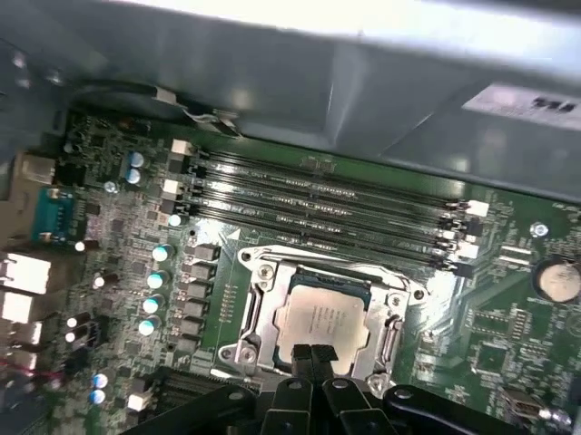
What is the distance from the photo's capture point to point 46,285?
0.179 m

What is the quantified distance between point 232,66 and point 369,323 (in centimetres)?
14.3

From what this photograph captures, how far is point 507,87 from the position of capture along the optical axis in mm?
73

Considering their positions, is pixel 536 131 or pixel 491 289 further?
pixel 491 289

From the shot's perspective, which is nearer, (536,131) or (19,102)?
(536,131)

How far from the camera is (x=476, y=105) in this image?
87 millimetres

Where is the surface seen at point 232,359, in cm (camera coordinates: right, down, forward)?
(-3.2, 7.7, 20.1)

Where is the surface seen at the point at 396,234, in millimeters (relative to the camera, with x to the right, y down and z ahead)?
(57, 6, 191)

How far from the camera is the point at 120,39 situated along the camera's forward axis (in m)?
0.100

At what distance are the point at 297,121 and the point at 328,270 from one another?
0.080m

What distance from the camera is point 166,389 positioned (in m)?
0.201

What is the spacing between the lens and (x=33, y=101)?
14.4 centimetres

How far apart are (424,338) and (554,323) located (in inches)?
2.71

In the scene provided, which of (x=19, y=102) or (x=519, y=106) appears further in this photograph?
(x=19, y=102)

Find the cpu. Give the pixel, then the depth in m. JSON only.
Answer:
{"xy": [323, 322], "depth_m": 0.190}

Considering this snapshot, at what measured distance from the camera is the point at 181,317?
0.204 m

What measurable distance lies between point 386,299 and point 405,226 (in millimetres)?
40

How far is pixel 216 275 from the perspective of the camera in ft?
0.660
